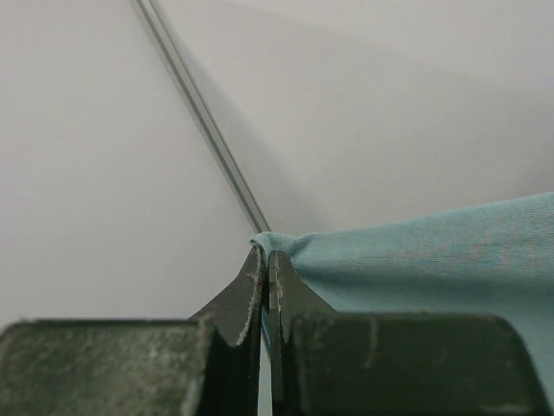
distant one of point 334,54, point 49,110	point 334,54
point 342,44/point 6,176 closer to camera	point 6,176
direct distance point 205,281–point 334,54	46.4 cm
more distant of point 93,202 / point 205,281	point 205,281
